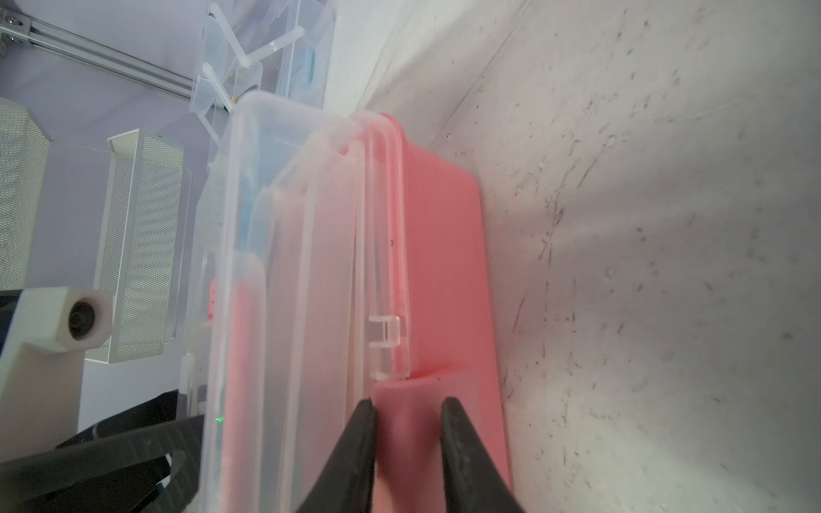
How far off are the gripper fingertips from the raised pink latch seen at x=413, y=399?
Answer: approx 10mm
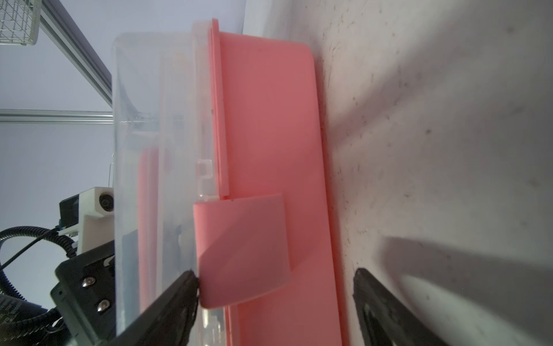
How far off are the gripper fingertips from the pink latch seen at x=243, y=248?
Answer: approx 21mm
